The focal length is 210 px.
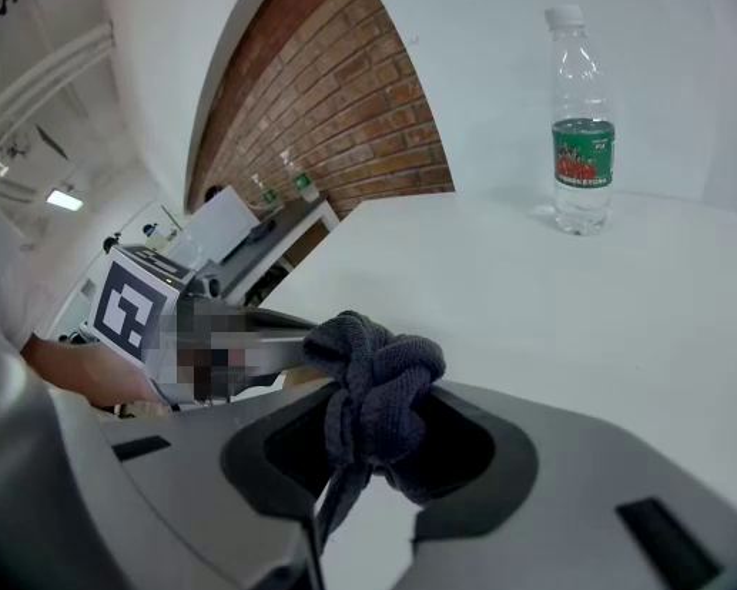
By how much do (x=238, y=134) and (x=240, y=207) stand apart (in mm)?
400

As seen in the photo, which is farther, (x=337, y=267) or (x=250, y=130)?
(x=250, y=130)

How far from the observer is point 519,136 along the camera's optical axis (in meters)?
0.205

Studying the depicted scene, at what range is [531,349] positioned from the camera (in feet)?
0.473

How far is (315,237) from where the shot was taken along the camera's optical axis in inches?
46.71

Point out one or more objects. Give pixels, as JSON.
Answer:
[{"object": "clear water bottle", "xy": [583, 120]}]

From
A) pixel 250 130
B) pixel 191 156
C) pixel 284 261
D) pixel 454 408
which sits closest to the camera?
pixel 454 408

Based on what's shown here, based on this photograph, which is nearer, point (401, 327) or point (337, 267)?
point (401, 327)

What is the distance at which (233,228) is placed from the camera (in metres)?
0.857

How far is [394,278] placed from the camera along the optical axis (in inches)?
10.89

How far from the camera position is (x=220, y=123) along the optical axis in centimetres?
79.7

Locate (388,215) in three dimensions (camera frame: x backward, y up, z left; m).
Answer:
(-0.399, 0.154, -0.039)

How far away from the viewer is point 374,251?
0.340 metres

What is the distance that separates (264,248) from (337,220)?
356mm

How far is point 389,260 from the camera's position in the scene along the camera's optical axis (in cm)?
30.6

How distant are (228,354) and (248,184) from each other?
4.633 ft

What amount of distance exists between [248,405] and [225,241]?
1020 mm

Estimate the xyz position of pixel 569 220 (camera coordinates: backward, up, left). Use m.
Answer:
(-0.169, 0.075, -0.217)
